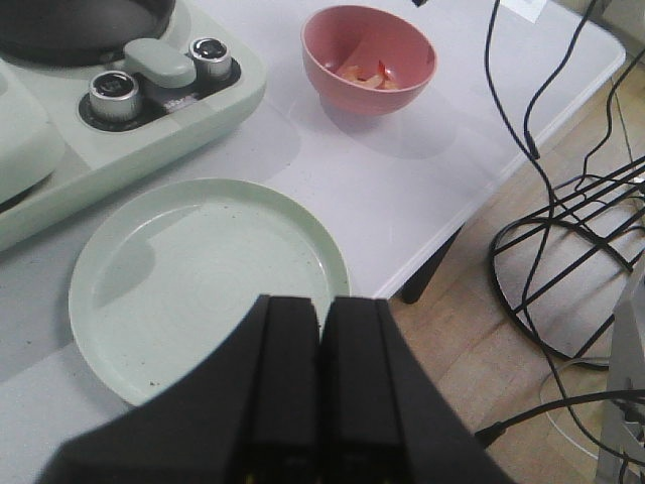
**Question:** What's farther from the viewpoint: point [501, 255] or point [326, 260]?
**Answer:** point [501, 255]

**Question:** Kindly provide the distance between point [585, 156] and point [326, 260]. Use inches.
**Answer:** 68.0

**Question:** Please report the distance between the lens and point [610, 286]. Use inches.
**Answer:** 57.0

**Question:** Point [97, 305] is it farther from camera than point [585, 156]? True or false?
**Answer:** false

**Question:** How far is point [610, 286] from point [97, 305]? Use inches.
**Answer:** 58.8

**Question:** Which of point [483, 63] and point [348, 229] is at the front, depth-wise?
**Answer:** point [348, 229]

